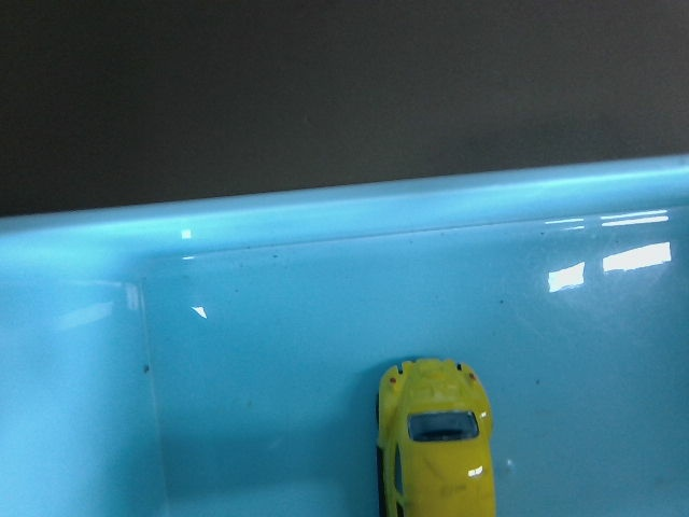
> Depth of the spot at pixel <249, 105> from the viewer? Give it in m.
About 0.212m.
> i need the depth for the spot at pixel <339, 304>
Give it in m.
About 0.214m.
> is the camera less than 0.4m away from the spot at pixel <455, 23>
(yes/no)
Yes.
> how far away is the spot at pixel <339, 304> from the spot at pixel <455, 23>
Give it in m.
About 0.132m.
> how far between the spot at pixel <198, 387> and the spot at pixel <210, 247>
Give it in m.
About 0.060m.
